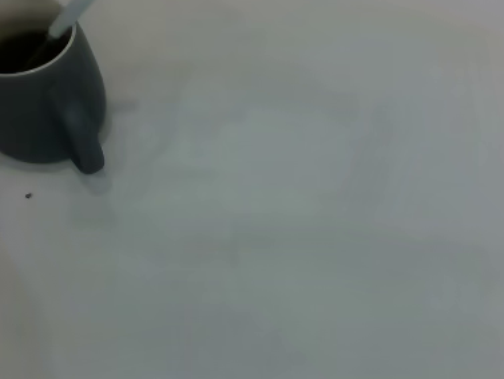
Question: how long is the handle at [80, 129] actually, not in the image
Reply in plain English.
Answer: The real-world length of the handle at [80, 129] comes to approximately 6.5 centimeters.

Question: The cup at [42, 115] from the handle at [80, 129], distance? Reply in plain English.
Answer: The Euclidean distance from the cup at [42, 115] to the handle at [80, 129] measures 2.6 centimeters.

Question: Could you estimate how far the cup at [42, 115] is from the camera? Reply in plain English.
Answer: Seen from the camera, the cup at [42, 115] lies at a depth of 53.9 centimeters.

